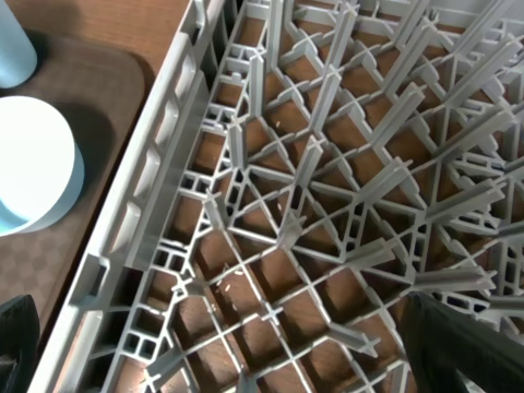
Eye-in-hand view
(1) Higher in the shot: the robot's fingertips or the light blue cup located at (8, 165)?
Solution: the light blue cup located at (8, 165)
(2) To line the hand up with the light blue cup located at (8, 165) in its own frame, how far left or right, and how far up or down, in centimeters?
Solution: 20.0 cm left, then 4.0 cm down
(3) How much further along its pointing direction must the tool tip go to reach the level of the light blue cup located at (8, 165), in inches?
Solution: 9.3 in
